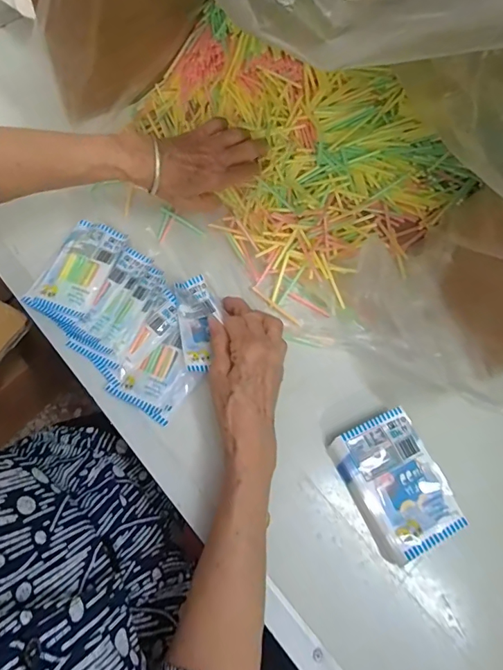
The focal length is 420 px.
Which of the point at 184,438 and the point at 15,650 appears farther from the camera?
the point at 184,438

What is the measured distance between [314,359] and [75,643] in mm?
289

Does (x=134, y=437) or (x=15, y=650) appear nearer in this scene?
(x=15, y=650)

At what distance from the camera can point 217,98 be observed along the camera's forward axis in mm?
484

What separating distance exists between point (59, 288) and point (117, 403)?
0.130 metres

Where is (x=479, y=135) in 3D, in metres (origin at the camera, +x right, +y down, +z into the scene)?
(0.146, -0.129, 0.266)

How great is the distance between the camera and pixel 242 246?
472 millimetres

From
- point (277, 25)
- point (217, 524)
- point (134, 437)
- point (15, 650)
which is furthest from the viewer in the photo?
point (134, 437)

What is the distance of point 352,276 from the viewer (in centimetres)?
44.5

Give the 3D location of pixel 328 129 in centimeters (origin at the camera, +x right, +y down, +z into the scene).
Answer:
(9.1, -24.5, 47.7)

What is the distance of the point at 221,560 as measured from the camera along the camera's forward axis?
0.347m

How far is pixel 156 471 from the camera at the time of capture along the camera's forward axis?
0.409 metres

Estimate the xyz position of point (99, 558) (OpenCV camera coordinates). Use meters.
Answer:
(-0.117, 0.165, 0.342)

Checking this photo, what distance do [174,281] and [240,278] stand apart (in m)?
0.074

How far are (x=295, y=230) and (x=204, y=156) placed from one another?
128 millimetres

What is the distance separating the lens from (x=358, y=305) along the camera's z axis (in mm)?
447

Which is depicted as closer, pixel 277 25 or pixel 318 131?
pixel 277 25

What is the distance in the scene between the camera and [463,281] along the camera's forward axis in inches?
15.07

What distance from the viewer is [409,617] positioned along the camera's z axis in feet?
1.322

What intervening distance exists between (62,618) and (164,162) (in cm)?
35.6

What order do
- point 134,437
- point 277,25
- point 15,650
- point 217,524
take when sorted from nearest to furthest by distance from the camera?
1. point 277,25
2. point 15,650
3. point 217,524
4. point 134,437

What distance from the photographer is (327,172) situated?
0.479 metres

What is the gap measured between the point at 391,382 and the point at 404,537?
13.0 cm
